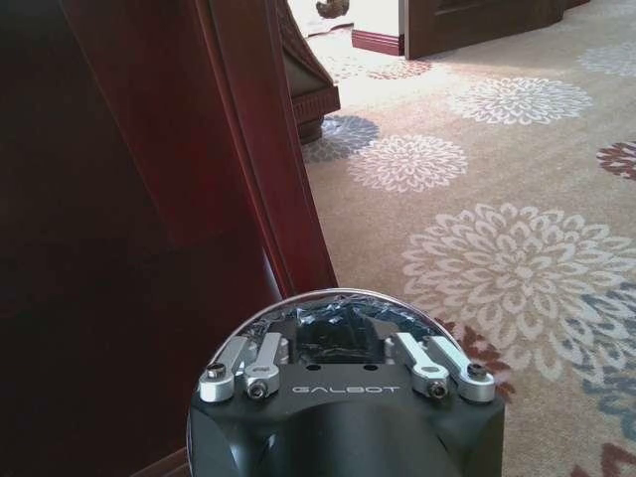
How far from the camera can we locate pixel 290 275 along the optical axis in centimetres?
46.7

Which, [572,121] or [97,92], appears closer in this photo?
[97,92]

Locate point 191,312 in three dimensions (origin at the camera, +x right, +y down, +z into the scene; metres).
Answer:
(-0.210, 0.123, 0.661)

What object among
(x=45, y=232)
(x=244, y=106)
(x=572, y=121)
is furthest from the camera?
(x=572, y=121)

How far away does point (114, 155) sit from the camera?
653 mm

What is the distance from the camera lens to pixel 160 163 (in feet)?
2.284

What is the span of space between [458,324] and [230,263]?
16.74 inches

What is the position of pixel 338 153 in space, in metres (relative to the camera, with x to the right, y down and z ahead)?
(0.074, -0.263, 1.164)

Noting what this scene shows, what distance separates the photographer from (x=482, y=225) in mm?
814

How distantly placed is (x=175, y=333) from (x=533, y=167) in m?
0.903

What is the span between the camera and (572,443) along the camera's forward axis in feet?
1.550

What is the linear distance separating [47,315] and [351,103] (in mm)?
1192

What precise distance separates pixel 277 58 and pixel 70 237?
538mm

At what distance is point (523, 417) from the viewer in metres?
0.505

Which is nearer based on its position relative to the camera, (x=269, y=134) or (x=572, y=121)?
(x=269, y=134)

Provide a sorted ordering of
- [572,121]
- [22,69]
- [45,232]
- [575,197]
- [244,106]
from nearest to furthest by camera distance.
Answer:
[244,106], [22,69], [45,232], [575,197], [572,121]

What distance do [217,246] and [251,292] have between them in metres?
0.161

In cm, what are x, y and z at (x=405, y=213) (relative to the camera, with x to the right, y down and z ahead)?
(21.1, -6.4, 88.9)

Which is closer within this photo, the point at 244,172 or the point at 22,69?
the point at 244,172

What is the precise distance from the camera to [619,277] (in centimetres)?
65.7

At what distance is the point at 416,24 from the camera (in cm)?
170.2

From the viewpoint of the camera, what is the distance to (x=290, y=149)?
403 mm

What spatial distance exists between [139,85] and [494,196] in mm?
761
